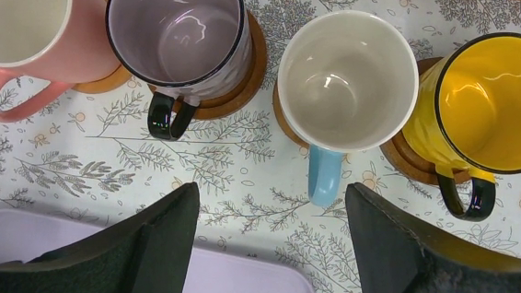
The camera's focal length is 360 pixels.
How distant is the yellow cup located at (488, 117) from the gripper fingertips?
24 centimetres
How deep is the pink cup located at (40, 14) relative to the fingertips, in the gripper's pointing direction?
16 centimetres
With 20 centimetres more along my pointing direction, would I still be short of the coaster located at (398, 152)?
no
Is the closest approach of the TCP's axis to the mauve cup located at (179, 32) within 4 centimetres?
no
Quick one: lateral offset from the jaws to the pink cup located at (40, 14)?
left by 17 centimetres
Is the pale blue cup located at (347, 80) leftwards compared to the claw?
no
